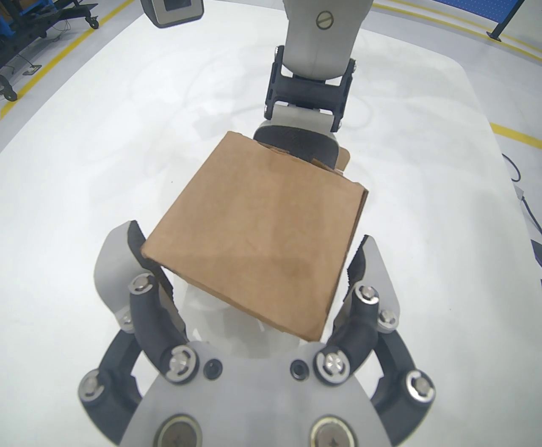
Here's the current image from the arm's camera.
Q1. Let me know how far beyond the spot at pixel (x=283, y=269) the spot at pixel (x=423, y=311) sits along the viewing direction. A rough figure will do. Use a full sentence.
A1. The distance from the camera to the spot at pixel (x=423, y=311) exceeds that to the spot at pixel (x=283, y=269) by 3 in.

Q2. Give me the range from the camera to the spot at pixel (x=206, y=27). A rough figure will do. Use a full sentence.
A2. The range from the camera to the spot at pixel (x=206, y=27) is 12 in.

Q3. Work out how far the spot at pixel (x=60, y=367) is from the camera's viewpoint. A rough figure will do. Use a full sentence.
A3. The spot at pixel (x=60, y=367) appears at a camera distance of 5 in.

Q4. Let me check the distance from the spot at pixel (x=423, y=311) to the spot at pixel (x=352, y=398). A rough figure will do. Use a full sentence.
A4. The actual distance between the spot at pixel (x=423, y=311) and the spot at pixel (x=352, y=398) is close to 6 in.

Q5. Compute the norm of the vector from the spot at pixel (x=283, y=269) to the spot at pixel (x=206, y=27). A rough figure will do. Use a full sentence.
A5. Going straight from the spot at pixel (x=283, y=269) to the spot at pixel (x=206, y=27) covers 17 in.

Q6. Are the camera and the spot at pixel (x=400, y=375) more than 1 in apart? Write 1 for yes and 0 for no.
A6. 1

